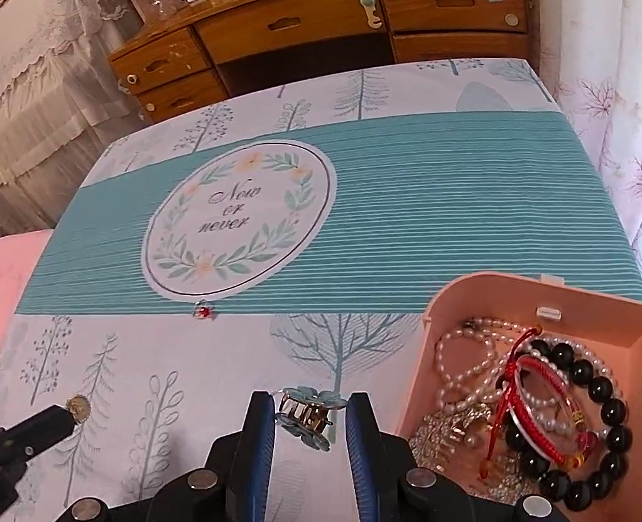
**dist pixel (551, 486) to pixel (459, 5) (cm)?**
92.9

**Estimate the depth separation of pixel (320, 160) relative to pixel (551, 486). (in cm)**
24.0

**Range to pixel (200, 497) (cm)?**
6.6

**Range to pixel (546, 451) (cm)?**
12.8

